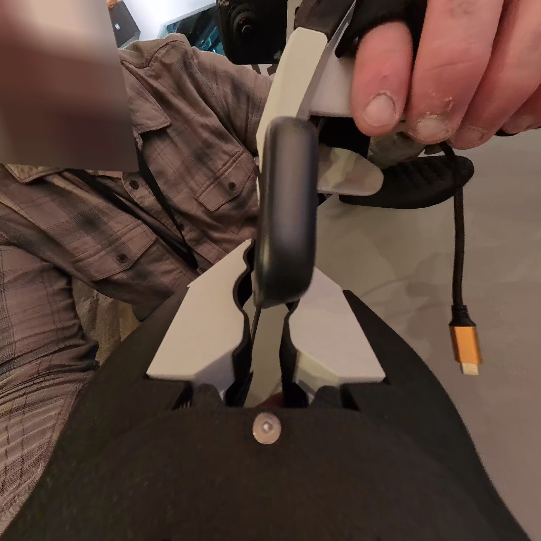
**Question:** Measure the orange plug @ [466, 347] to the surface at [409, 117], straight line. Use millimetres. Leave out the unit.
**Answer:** 100

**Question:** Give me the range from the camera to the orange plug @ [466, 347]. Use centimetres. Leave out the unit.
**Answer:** 11

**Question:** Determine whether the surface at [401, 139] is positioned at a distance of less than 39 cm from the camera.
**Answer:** yes

